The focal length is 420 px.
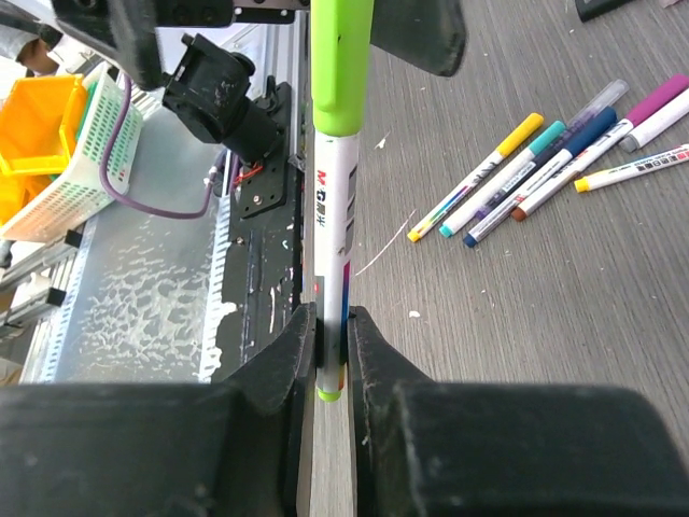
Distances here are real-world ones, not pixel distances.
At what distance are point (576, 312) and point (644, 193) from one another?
9.3 centimetres

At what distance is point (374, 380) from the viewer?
8.1cm

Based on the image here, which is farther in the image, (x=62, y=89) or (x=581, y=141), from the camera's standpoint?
(x=62, y=89)

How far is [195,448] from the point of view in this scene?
3.2 cm

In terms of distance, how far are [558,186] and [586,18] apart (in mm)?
162

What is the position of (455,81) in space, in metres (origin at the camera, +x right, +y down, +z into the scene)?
(0.114, -0.177, 0.410)

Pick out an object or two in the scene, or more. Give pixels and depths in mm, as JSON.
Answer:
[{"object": "white-barrelled pen", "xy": [334, 248], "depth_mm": 109}]

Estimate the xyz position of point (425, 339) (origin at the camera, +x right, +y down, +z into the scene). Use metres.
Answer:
(0.067, 0.059, 0.328)

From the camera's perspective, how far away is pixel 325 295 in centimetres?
11.8

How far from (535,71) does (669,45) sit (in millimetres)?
91

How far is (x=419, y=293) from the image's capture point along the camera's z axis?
0.346 metres

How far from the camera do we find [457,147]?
1.248ft

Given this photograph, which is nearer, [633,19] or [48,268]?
[633,19]

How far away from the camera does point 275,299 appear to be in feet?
1.434

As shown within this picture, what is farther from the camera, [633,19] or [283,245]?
[283,245]

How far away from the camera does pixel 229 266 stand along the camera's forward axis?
1.630 ft

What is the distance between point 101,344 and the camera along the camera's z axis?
1.962ft

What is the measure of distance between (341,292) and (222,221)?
17.82 inches
